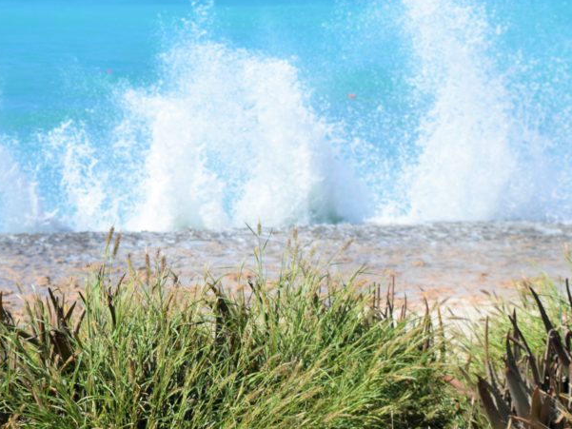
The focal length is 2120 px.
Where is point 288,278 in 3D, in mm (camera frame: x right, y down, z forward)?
(10, 227, 7573)

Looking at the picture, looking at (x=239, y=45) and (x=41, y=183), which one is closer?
(x=41, y=183)

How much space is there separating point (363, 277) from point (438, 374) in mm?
6714

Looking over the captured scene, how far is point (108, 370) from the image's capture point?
259 inches

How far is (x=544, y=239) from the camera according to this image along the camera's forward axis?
18.5 meters

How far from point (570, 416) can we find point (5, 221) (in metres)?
17.1

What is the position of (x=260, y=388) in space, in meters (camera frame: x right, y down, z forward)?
(-0.08, 0.53, 6.44)

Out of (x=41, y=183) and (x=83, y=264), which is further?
(x=41, y=183)

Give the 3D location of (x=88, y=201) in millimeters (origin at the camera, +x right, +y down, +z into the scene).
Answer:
(-2469, -166, 26406)

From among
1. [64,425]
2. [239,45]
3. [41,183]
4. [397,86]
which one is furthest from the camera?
[239,45]

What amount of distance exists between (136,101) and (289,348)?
40936mm

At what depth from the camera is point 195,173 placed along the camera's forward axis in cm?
2374

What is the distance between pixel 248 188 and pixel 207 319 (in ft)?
55.2

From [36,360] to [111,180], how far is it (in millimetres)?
22197

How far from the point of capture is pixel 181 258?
1602 cm

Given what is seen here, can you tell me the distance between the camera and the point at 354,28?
69.5 metres

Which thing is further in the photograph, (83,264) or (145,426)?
(83,264)

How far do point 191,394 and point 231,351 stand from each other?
1.49 feet

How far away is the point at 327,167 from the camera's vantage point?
77.5 feet

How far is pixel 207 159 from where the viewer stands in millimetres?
25383

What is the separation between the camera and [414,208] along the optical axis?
24.7 metres

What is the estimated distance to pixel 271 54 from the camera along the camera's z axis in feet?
194

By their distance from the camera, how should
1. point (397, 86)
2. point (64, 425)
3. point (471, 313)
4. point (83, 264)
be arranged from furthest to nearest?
point (397, 86), point (83, 264), point (471, 313), point (64, 425)
